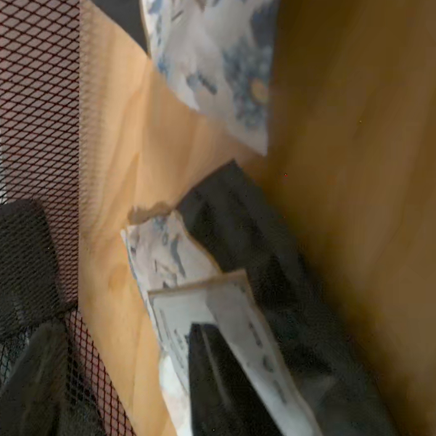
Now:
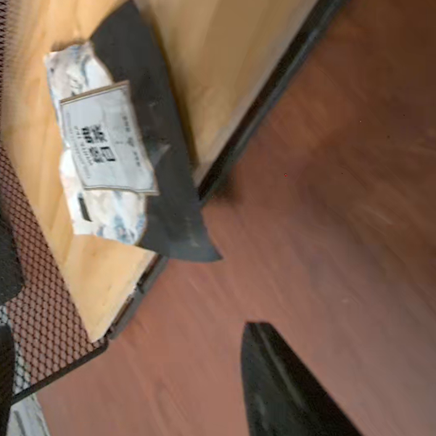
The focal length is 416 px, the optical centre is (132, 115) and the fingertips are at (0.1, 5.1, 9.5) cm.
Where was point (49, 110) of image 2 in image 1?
[138, 299]
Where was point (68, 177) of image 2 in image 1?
[173, 397]
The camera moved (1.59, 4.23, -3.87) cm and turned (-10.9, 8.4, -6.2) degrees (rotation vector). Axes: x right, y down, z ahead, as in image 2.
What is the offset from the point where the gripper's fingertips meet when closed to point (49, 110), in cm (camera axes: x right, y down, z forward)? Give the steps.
Same point in image 1: (138, 299)
Lens distortion: small, but non-square pixels can throw off triangulation
Depth by eye ~ 22.4 cm
Right of the camera = (x - centre x) * depth / focal length = (49 - 132) * 22.4 / 416 = -4.5 cm
Down from the camera = (y - centre y) * depth / focal length = (110 - 115) * 22.4 / 416 = -0.3 cm
From the fingertips = (right, down, depth) - fingertips = (-4.5, -0.3, 22.4) - (0.1, 5.1, 9.5) = (-4.6, -5.4, 12.9) cm
If I closed now, would that point be between the fingertips? no
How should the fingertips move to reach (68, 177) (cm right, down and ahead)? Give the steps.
Same point in image 1: (173, 397)
Lens distortion: small
Without the rotation = (173, 397) rotated by (10.9, -8.4, 6.2) degrees = (87, 293)
Disparity in y = 293 - 177 = 116 px
Pixels from centre = 293 - 115 = 178 px
Depth = (focal length * move down - pixels from centre * move ahead) / disparity = (416 * 4.23 - 178 * (-3.87)) / 116 = (1759.68 - (-688.86)) / 116 = 2448.54 / 116 = 21.1 cm
Right of the camera ~ -3.2 cm
Down from the camera ~ 2.9 cm
From the fingertips = (right, down, depth) - fingertips = (-3.2, 2.9, 21.1) - (0.1, 5.1, 9.5) = (-3.3, -2.2, 11.6) cm
If I closed now, would that point be between the fingertips? no
